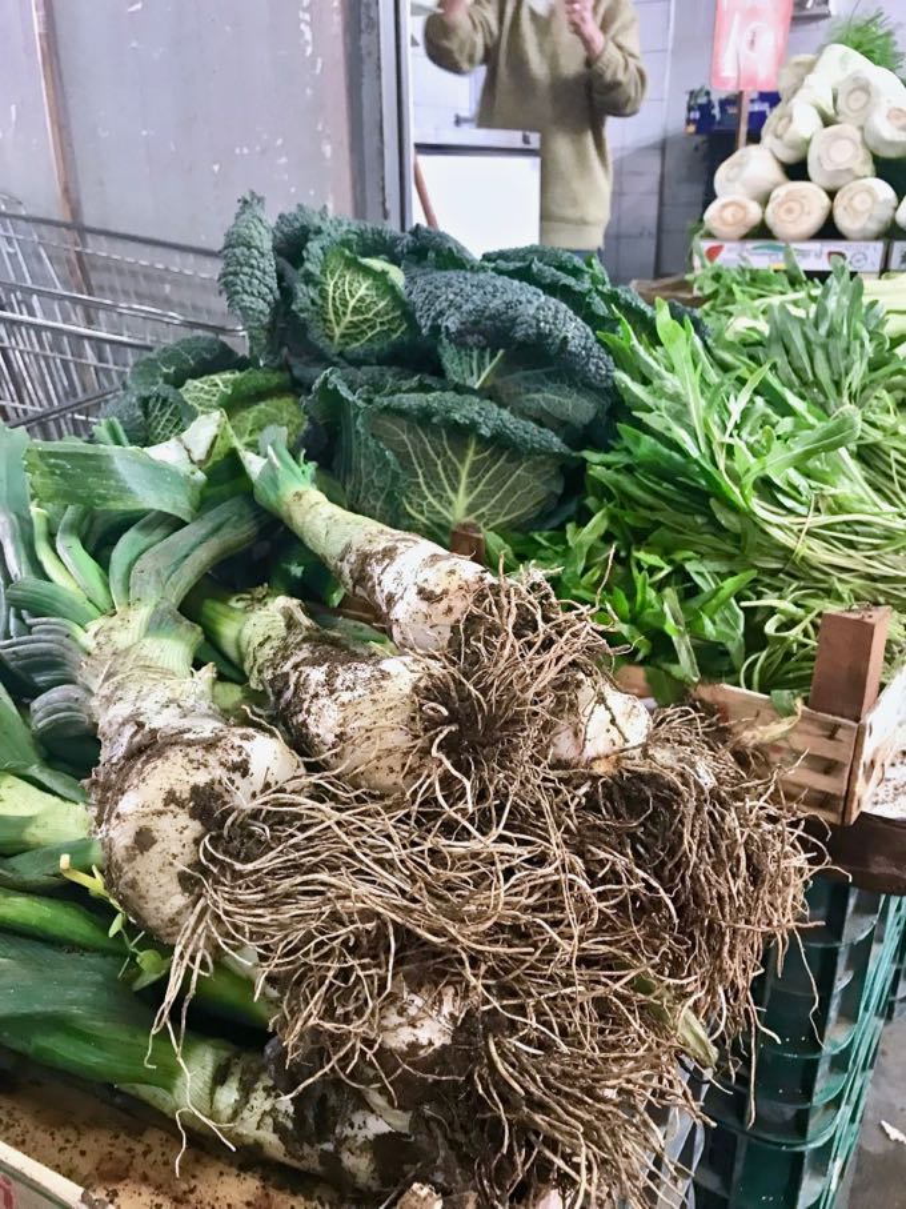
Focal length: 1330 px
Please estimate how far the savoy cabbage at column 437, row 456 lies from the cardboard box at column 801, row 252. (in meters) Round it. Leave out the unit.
1.8
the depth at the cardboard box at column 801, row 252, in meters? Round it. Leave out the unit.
2.7
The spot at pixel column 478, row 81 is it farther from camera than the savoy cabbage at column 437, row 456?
yes
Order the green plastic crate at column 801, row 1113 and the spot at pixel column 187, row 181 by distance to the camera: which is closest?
green plastic crate at column 801, row 1113
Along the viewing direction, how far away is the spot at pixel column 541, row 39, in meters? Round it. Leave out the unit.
2.1
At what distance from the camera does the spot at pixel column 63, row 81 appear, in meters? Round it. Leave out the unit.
1.7
